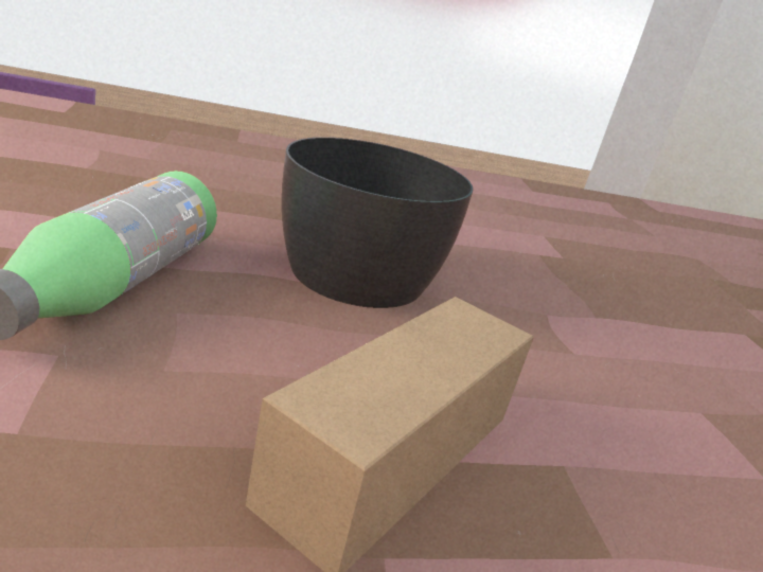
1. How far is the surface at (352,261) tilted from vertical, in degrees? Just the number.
11
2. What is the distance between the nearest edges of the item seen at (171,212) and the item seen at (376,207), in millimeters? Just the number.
44
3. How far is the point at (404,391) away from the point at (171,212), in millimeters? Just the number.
209
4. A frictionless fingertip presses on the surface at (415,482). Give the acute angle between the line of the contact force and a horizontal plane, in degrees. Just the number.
0
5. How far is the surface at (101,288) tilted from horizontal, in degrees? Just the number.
87
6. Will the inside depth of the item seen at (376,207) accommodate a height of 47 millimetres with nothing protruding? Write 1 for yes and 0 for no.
1
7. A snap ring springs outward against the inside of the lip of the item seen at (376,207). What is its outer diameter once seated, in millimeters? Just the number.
126
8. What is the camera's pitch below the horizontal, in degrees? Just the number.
26
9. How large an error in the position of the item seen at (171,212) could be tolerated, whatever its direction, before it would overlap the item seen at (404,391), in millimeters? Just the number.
132
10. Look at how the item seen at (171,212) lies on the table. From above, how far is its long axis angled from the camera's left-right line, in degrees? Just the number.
76
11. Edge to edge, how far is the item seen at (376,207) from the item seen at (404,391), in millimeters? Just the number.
65
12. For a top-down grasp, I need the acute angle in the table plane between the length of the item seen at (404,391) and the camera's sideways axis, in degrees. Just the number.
54
